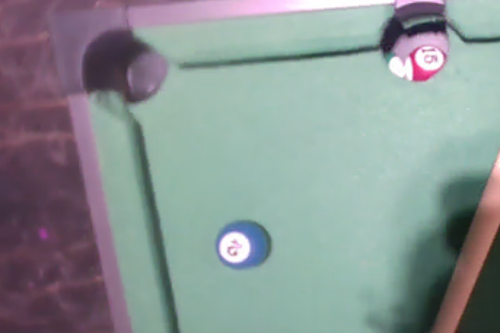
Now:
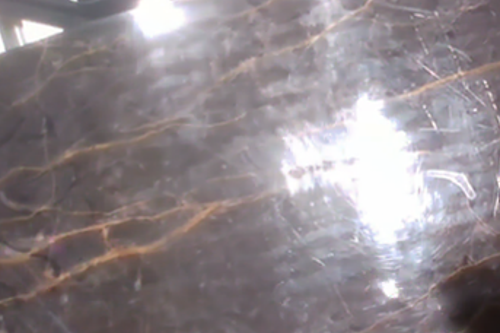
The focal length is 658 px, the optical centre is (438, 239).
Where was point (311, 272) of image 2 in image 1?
out of view
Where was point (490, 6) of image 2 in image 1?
out of view
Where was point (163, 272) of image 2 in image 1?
out of view
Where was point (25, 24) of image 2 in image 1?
out of view
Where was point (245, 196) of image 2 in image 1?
out of view
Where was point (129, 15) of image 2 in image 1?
out of view
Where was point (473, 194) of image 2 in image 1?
out of view
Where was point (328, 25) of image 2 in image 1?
out of view
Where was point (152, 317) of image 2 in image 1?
out of view
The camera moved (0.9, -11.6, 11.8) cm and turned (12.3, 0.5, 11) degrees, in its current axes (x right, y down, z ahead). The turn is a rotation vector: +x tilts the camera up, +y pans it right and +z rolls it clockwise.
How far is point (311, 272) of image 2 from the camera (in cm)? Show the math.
In image 1: out of view, so can't triangulate
Depth ≈ 28.6 cm
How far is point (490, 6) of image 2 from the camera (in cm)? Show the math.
In image 1: out of view, so can't triangulate
Depth ≈ 28.7 cm
